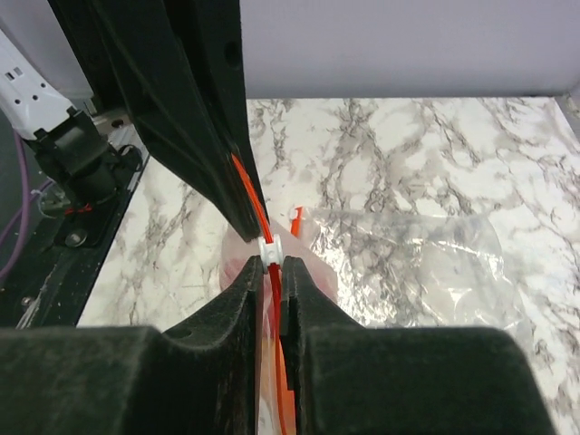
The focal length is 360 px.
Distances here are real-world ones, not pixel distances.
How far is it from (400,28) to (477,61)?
153 mm

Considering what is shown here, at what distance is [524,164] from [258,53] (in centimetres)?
48.2

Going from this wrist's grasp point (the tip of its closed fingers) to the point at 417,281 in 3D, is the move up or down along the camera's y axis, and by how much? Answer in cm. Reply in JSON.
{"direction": "down", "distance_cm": 5.9}

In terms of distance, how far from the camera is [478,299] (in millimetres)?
423

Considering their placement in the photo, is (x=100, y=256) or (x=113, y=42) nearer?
(x=113, y=42)

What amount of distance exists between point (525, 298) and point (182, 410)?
1.583 ft

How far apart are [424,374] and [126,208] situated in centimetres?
58.5

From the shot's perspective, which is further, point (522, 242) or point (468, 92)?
point (468, 92)

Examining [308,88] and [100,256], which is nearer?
[100,256]

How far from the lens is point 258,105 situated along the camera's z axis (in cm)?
67.2

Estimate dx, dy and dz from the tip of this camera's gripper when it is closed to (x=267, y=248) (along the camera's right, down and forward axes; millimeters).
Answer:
(-3, -6, 4)

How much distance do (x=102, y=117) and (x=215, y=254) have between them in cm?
32.7

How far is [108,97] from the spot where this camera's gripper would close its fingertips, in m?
0.116

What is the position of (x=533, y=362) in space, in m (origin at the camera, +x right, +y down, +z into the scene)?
(0.259, 0.154, 0.378)

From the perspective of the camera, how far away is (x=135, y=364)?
0.105 ft

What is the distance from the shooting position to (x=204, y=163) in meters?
0.153

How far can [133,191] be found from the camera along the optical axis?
1.866 feet

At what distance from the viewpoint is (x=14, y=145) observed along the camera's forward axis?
0.649 metres

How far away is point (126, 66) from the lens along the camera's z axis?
0.467 feet

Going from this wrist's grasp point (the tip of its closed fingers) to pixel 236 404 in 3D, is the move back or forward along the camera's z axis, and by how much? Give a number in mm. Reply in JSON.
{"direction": "back", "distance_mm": 85}

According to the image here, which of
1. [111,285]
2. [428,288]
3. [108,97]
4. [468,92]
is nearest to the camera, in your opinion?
[108,97]

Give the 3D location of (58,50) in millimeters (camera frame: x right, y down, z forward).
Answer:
(-453, -328, 684)

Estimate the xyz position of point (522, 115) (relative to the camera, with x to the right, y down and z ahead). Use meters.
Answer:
(0.396, -0.178, 0.605)

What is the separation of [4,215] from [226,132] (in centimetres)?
58.1

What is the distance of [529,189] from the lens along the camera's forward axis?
51.2cm

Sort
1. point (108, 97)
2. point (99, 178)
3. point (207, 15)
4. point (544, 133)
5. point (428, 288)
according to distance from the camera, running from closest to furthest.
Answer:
point (207, 15), point (108, 97), point (428, 288), point (99, 178), point (544, 133)

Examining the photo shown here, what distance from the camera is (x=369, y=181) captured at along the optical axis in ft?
1.779
